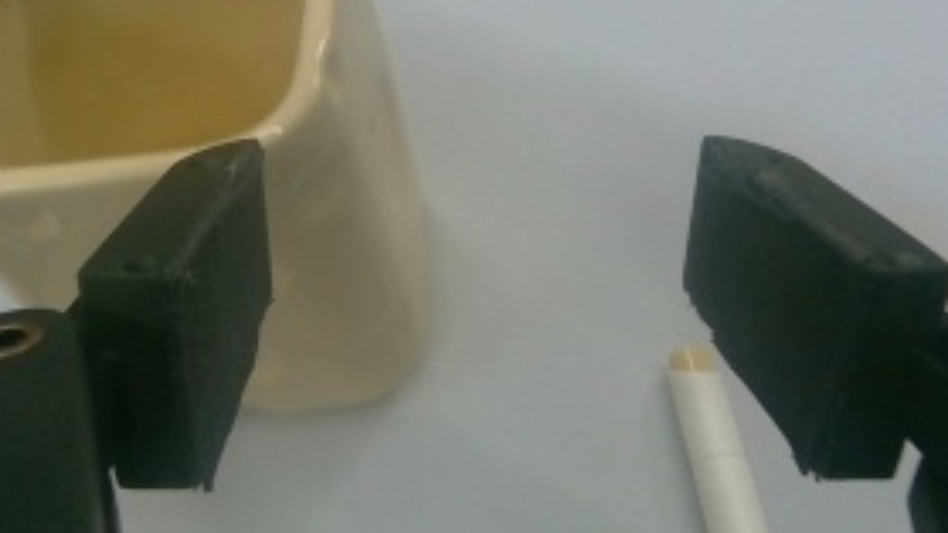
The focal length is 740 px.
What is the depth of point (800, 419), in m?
0.078
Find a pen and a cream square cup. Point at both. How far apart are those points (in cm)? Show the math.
Pen: at (725, 466), depth: about 17.4 cm
Cream square cup: at (154, 110), depth: about 19.7 cm
Gap in the image plane: about 16.8 cm
Depth gap = 19.7 - 17.4 = 2.3 cm
Distance = sqrt(gap in the image plane^2 + depth gap^2) = sqrt(16.8^2 + 2.3^2) = 17.0 cm
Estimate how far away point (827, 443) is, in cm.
7.5
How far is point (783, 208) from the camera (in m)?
0.081
